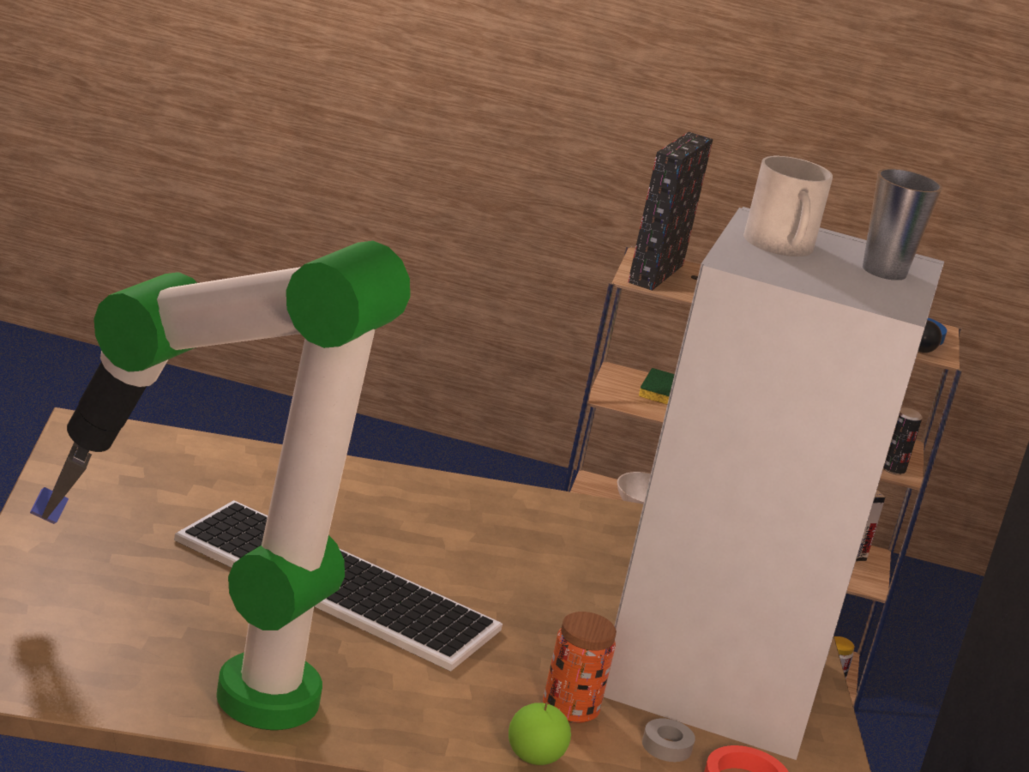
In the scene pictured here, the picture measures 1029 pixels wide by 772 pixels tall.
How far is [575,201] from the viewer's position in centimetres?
472.9

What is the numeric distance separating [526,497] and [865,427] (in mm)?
783

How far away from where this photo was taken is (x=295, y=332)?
2.08 meters

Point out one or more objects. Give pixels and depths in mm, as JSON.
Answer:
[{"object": "mug", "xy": [787, 206], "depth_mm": 2235}]

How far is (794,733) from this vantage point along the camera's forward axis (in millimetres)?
2358

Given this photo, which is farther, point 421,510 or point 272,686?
point 421,510

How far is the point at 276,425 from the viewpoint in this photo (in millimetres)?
4928

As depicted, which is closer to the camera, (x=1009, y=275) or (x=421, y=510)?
(x=421, y=510)

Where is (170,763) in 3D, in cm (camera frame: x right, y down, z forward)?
(-64.3, 70.5, 360.4)

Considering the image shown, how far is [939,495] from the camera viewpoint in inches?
190.13

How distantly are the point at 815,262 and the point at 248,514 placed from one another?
2.852ft

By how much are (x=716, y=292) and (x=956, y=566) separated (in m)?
2.91

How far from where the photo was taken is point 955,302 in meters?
4.63

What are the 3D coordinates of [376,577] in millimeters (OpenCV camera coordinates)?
(-182, 253, 2545)

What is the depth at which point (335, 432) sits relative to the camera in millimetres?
2091

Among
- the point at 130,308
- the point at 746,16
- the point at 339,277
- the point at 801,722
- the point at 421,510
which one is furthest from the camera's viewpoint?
the point at 746,16

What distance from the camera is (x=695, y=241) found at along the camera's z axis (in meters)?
4.71

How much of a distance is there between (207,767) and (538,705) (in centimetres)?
152.5
